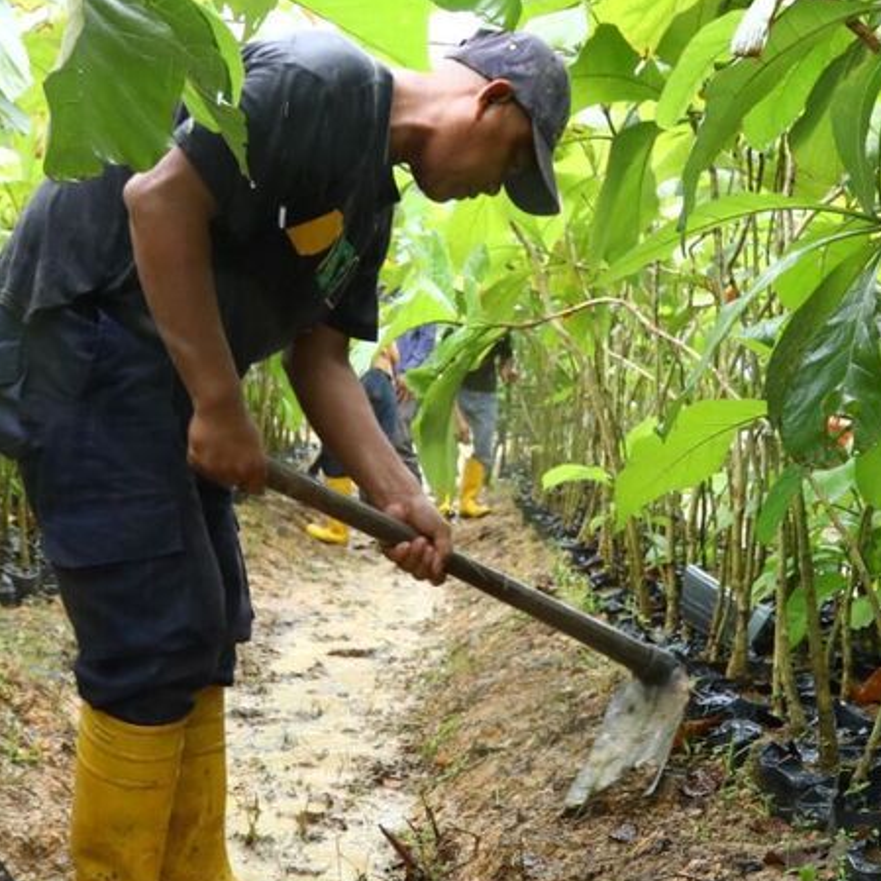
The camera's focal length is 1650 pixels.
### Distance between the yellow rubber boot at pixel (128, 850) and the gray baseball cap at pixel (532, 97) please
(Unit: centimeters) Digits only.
117

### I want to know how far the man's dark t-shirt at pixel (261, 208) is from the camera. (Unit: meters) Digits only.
2.11

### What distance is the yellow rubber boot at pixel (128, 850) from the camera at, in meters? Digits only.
2.28

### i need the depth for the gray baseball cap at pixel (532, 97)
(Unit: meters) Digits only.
2.11

